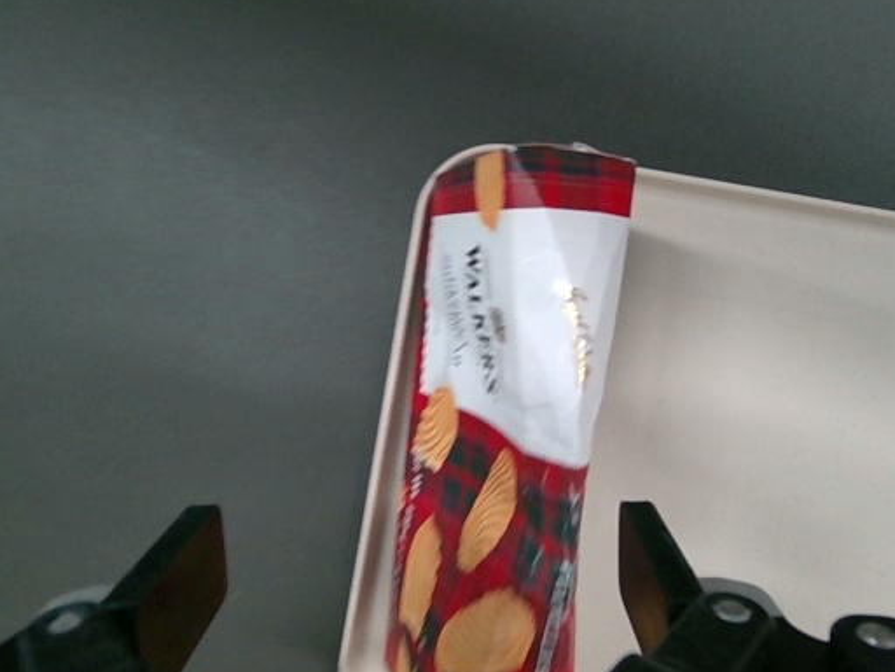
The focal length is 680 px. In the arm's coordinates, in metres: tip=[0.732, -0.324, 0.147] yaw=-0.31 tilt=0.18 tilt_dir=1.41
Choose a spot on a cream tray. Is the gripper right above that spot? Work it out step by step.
Cream tray: at (810, 389)
Going straight down, the gripper lands at: (441, 432)
Error right in the picture ≈ 0.160 m
Error up in the picture ≈ 0.009 m
Picture right, in the arm's axes = (cos(yaw), sin(yaw)) = (cos(-0.31), sin(-0.31)) = (0.952, -0.305)
Picture up, in the arm's axes = (-sin(yaw), cos(yaw)) = (0.305, 0.952)
Move = error right × picture right + error up × picture up = 0.160 × (0.952, -0.305) + 0.009 × (0.305, 0.952) = (0.155, -0.040) m
Target = tip + move = (0.732, -0.324) + (0.155, -0.040) = (0.887, -0.364) m
Length of the move = √(0.155² + (-0.040)²) = 0.160 m
Lined up (within 0.02 m)? 0.160 ≥ 0.02, so no
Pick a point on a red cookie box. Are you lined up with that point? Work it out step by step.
Red cookie box: at (506, 443)
Going straight down, the gripper lands at: (441, 432)
Error right in the picture ≈ 0.024 m
Error up in the picture ≈ 0.004 m
Picture right, in the arm's axes = (cos(yaw), sin(yaw)) = (cos(-0.31), sin(-0.31)) = (0.952, -0.305)
Picture up, in the arm's axes = (-sin(yaw), cos(yaw)) = (0.305, 0.952)
Move = error right × picture right + error up × picture up = 0.024 × (0.952, -0.305) + 0.004 × (0.305, 0.952) = (0.024, -0.004) m
Target = tip + move = (0.732, -0.324) + (0.024, -0.004) = (0.756, -0.328) m
Length of the move = √(0.024² + (-0.004)²) = 0.024 m
Lined up (within 0.02 m)? 0.024 ≥ 0.02, so no
